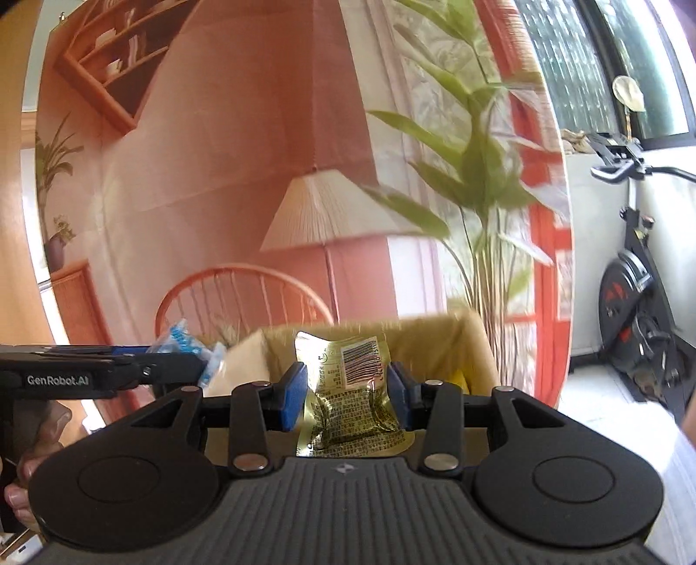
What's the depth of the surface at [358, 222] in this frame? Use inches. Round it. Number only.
22
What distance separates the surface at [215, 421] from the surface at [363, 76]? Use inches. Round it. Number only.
23
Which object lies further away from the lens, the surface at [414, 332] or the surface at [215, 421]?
surface at [414, 332]
